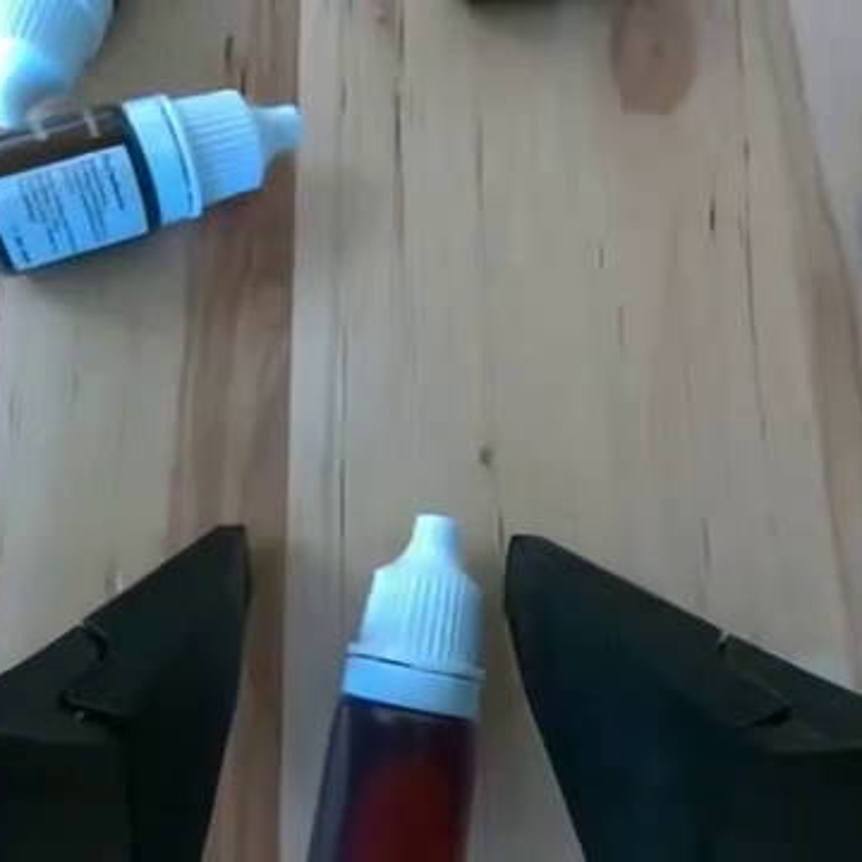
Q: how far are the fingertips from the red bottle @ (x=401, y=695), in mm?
About 17 millimetres.
